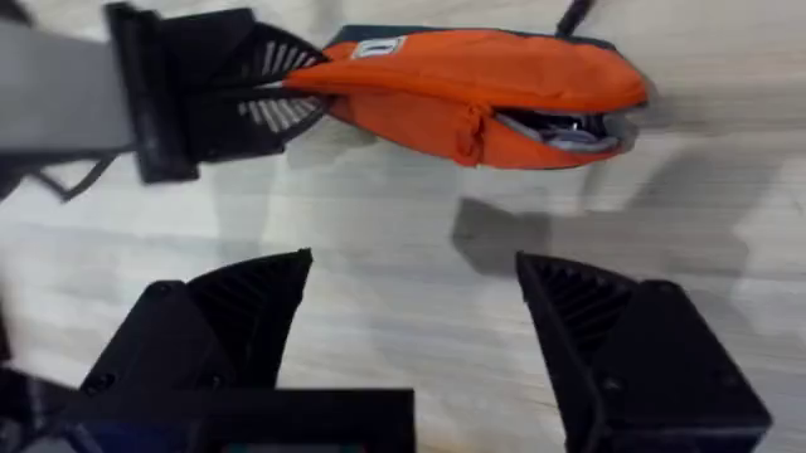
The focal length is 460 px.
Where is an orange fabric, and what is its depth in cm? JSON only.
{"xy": [423, 92], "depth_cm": 26.4}
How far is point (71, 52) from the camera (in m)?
0.230
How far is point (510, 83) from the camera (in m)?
0.247
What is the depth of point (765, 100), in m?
0.267
